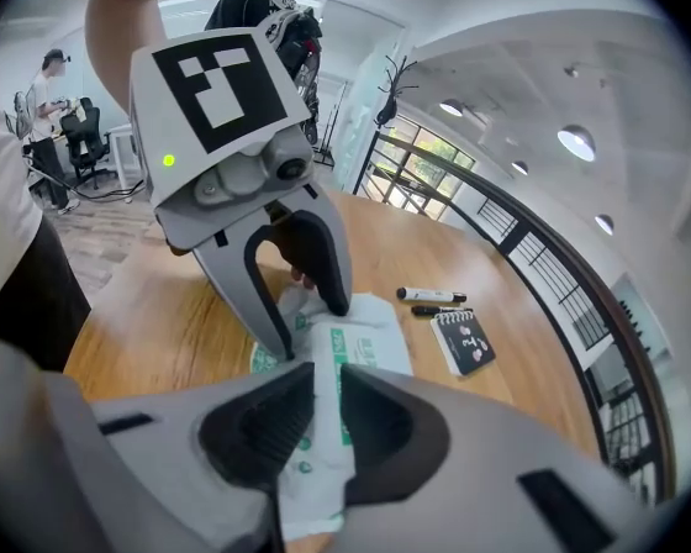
> Is it the point at <428, 310> or the point at <437, 120> that's farther from the camera?
The point at <437, 120>, it's more distant.
> 5.9 cm: is the point at <279, 135> farther than that from the camera? Yes or no?
Yes
> Roughly how far is the point at <279, 135> from the point at <359, 303> in the actual scene? Give it in cm.
15.2 cm
> What's the camera's distance to the point at <359, 303>? Give it in cm.
Depth: 17.8 cm.
> Could you estimate how far the point at <207, 333> is from the camera? Give it in cm.
Maybe 14.4 cm.
> In terms of distance to the camera, which is greater: the point at <476, 164> or the point at <376, 246>?
The point at <476, 164>, it's more distant.
> what's the real distance the point at <476, 164> to the point at <428, 310>
Give it in cm.
About 671.4 cm.
